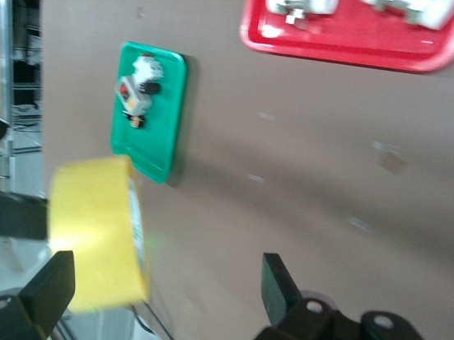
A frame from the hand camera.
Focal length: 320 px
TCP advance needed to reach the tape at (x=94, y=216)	0.034m
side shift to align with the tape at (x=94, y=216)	left: 0.049m
